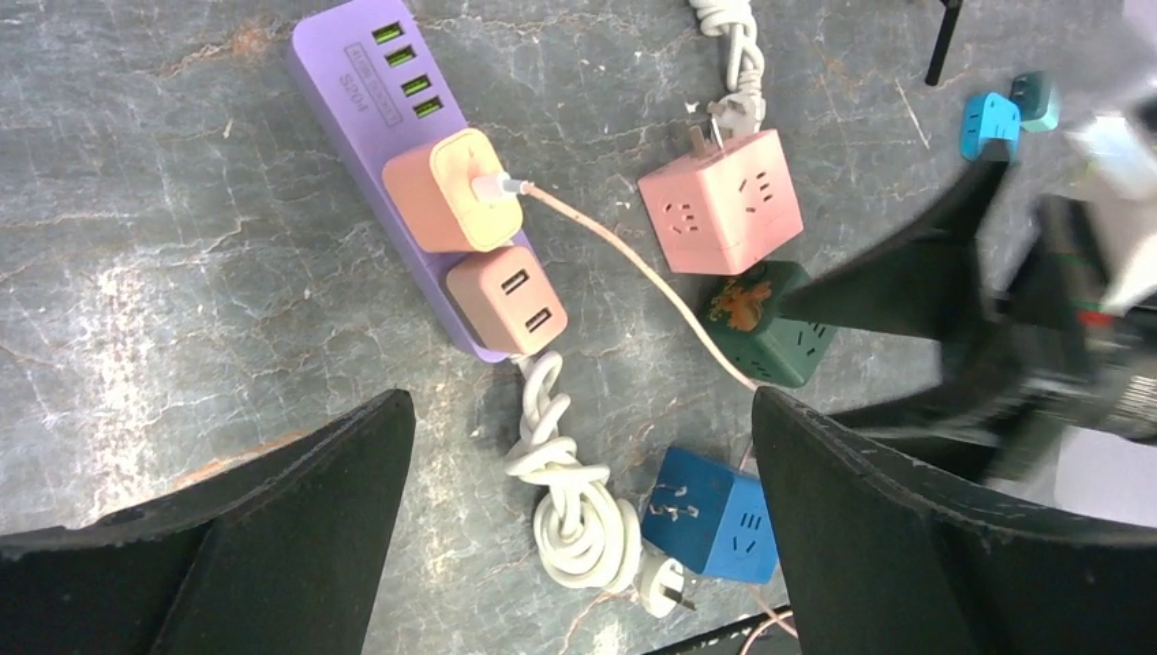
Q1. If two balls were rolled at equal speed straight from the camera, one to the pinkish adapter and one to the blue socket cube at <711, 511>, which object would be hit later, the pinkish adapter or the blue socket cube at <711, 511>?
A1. The blue socket cube.

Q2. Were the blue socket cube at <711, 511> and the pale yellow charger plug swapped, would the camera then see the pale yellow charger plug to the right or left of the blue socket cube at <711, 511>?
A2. Right.

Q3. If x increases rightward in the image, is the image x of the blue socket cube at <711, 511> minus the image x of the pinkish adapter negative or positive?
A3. Positive.

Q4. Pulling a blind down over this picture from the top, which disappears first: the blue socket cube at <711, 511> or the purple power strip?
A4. The purple power strip.

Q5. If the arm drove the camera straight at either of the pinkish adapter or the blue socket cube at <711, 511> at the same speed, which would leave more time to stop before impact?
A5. The blue socket cube.

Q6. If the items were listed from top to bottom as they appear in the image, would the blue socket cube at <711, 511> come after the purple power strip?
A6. Yes.

